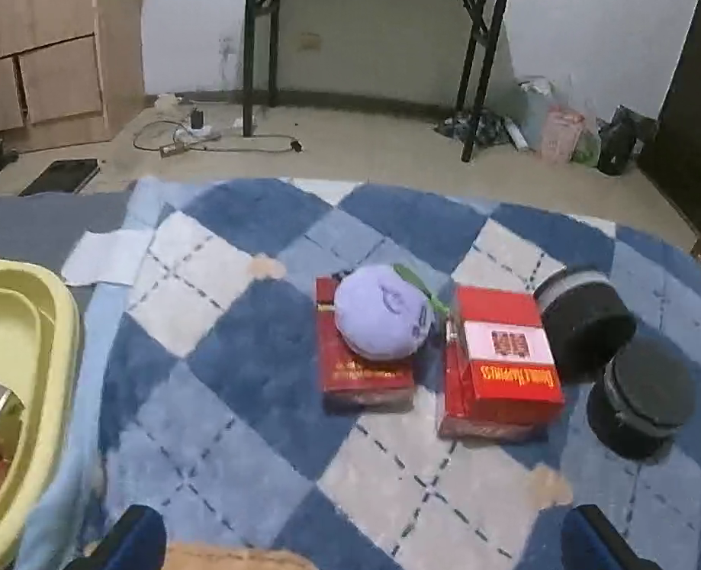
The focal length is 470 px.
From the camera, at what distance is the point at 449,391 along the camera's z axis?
26.7 cm

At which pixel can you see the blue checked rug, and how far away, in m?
(365, 483), 0.244 m

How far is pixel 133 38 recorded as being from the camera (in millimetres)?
1664

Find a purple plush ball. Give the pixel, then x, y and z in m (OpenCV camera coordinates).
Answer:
[384, 322], at (0.019, 0.021, 0.262)

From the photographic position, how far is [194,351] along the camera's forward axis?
301 mm

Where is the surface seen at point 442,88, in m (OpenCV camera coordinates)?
(0.400, -0.895, 1.970)

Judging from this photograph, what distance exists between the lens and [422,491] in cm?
24.1

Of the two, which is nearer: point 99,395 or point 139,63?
point 99,395

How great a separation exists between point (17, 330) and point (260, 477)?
22.9cm

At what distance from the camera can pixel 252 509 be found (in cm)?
22.8

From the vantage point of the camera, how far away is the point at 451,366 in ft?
0.913

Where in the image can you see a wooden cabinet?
[7,2]

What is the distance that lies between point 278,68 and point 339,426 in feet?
6.453

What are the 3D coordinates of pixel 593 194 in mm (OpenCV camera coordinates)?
(975, -406, 1732)

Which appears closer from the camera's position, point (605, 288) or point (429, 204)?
point (605, 288)

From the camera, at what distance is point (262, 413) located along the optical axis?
273 mm

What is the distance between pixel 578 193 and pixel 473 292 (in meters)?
1.687

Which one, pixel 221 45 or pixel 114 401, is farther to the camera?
pixel 221 45

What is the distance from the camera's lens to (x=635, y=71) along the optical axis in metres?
1.793

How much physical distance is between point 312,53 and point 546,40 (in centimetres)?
101.5
